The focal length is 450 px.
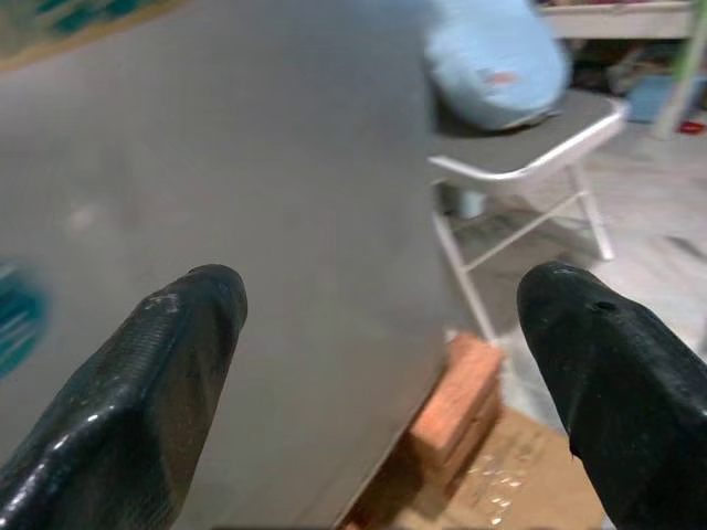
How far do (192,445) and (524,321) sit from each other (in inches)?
2.85

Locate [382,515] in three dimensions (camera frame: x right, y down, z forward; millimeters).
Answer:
(44, 436, 782)

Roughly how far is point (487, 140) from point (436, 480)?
620mm

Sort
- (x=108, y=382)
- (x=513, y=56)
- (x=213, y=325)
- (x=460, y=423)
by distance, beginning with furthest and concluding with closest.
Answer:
(x=513, y=56), (x=460, y=423), (x=213, y=325), (x=108, y=382)

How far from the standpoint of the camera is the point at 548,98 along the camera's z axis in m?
0.846

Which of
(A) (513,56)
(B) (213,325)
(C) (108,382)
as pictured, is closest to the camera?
(C) (108,382)

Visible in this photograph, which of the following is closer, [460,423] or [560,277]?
[560,277]

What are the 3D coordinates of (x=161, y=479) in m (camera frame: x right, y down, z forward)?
(-0.029, 0.031, 0.066)

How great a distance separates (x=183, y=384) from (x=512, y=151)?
828 millimetres

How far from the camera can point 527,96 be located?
0.831 m

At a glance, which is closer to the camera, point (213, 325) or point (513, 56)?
point (213, 325)

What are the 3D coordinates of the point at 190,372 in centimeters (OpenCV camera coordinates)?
(-2.7, 1.7, 7.3)

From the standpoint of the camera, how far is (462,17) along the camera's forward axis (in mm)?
829

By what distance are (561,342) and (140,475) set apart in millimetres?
73

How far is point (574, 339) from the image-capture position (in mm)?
79

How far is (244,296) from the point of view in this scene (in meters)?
0.104

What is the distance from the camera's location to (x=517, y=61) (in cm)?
84.0

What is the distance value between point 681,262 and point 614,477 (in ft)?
3.967

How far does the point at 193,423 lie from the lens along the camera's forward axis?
7.6 cm

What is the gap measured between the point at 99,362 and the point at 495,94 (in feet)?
2.849

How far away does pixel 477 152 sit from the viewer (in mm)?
822

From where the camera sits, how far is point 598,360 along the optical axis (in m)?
0.072

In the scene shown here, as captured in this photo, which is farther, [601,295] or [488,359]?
[488,359]
